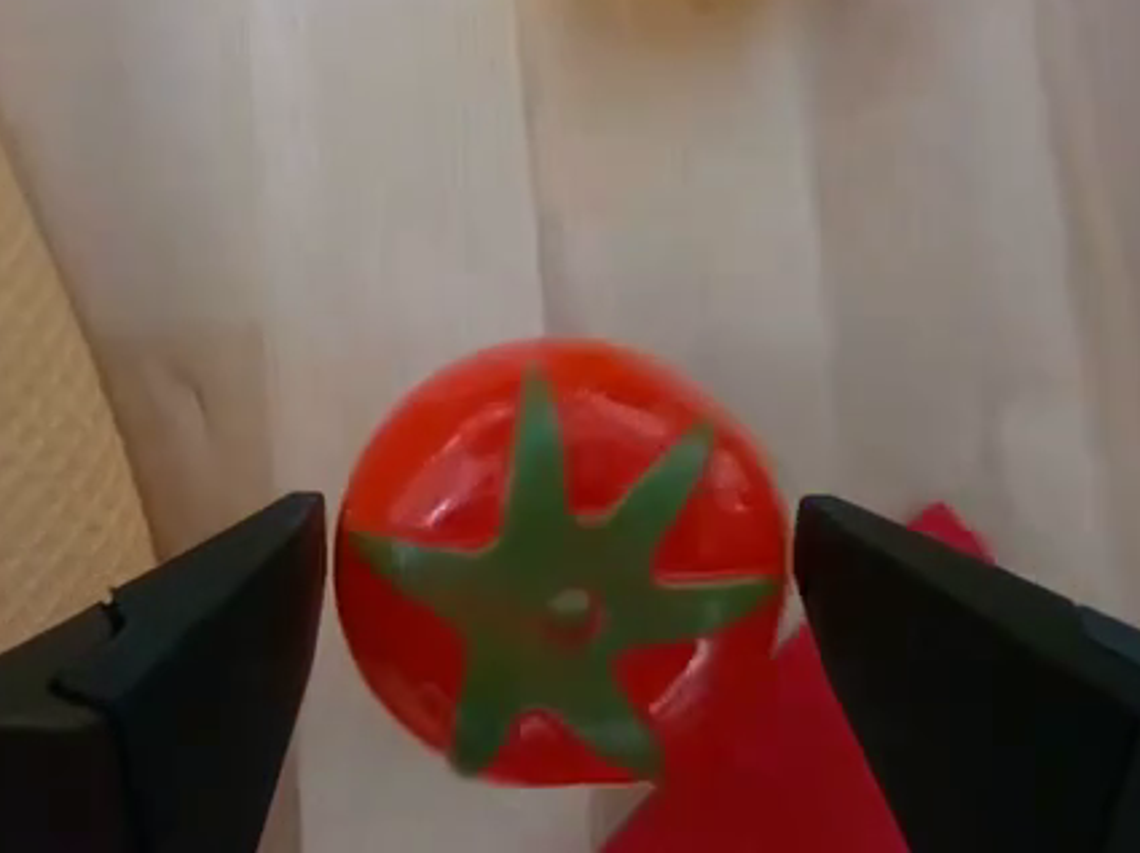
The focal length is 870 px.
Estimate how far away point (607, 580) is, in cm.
9.4
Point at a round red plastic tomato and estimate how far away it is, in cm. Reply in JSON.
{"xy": [564, 532], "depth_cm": 9.3}
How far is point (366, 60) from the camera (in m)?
0.160
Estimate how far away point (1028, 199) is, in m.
0.174
